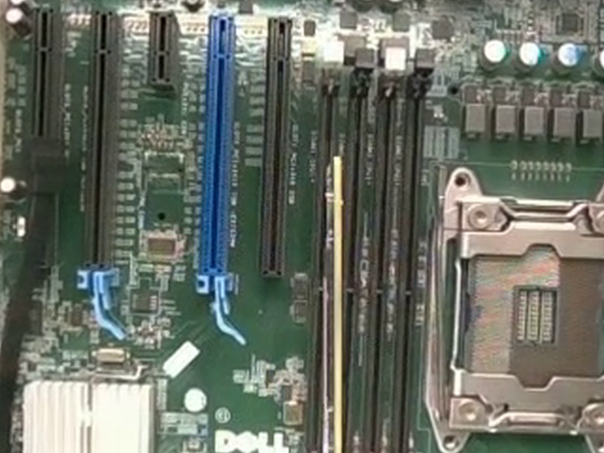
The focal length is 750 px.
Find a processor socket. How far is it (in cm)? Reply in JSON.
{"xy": [535, 287], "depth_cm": 26.6}
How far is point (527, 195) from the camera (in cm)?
26.7
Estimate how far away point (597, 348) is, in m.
0.267
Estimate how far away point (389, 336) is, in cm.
26.6
